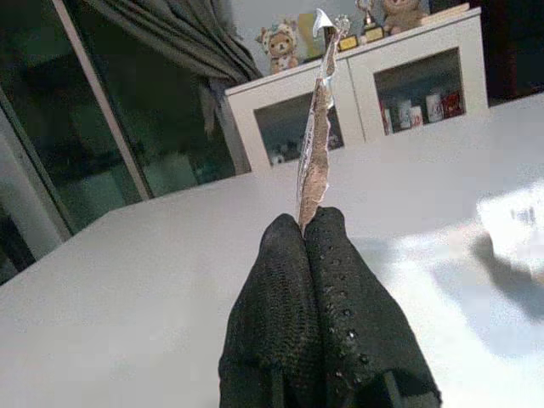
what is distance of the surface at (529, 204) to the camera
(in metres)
Roughly 0.277 m from the viewpoint.
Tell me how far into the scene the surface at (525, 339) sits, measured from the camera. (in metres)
0.165 m from the camera.
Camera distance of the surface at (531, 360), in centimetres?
I'd say 15.5 cm.
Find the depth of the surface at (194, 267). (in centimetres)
About 36.3 cm from the camera.
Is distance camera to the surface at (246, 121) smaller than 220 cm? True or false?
true
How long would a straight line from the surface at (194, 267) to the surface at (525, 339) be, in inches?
About 11.3 in apart.
